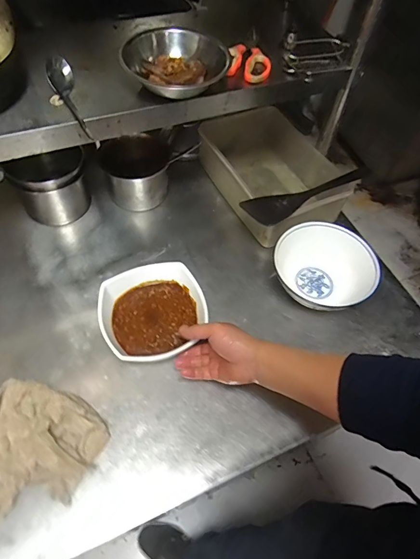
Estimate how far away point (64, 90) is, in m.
0.551
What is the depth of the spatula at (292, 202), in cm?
77.1
